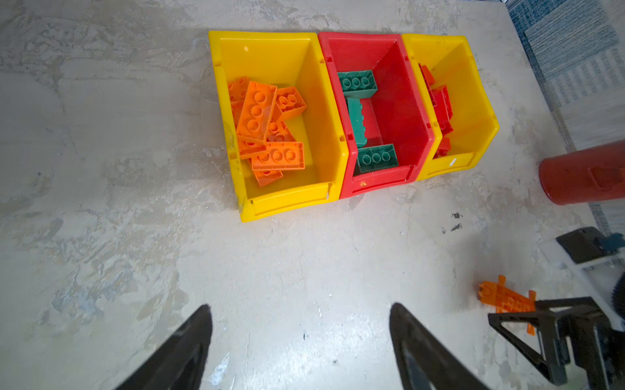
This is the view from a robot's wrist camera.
the small orange studded plastic brick near (283, 157) grasp width (centimeters) ... 3
greater camera distance (the yellow bin near (278, 58), the green brick near (376, 157)) ... green brick
the small orange studded plastic brick near (283, 157) end-to-end length (centimeters) ... 6
3D distance between the green brick near (376, 157) and the small orange studded plastic brick near (283, 157) (centimeters) ... 14
width (the yellow bin near (278, 58)) (centimeters) ... 12
